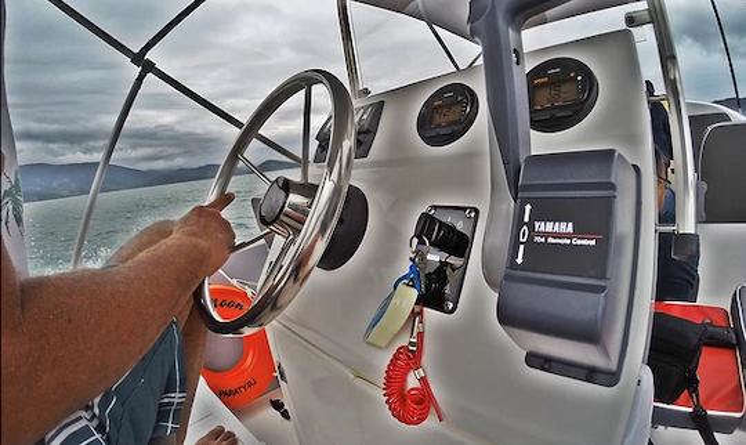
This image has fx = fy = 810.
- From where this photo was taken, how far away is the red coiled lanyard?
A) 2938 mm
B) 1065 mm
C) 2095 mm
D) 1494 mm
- B
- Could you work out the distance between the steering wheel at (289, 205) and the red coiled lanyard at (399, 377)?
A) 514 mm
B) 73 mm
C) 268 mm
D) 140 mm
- C
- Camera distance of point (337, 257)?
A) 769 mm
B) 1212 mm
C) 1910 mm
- B
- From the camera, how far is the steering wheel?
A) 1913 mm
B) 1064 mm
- B
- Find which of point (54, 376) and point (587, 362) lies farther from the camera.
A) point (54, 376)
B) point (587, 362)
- B
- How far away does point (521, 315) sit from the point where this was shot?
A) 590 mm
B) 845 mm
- B
